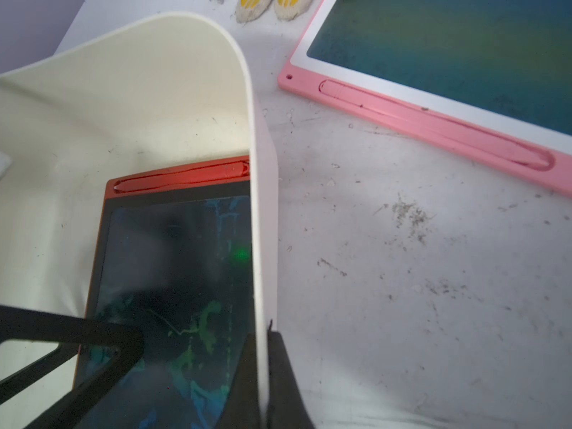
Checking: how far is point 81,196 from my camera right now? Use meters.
0.183 meters.

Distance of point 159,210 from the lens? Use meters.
0.153 meters.

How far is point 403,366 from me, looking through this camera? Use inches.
5.0 inches.

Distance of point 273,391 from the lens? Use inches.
2.6 inches.

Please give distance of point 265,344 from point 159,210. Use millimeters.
117 millimeters.

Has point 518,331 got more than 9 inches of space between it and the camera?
No.

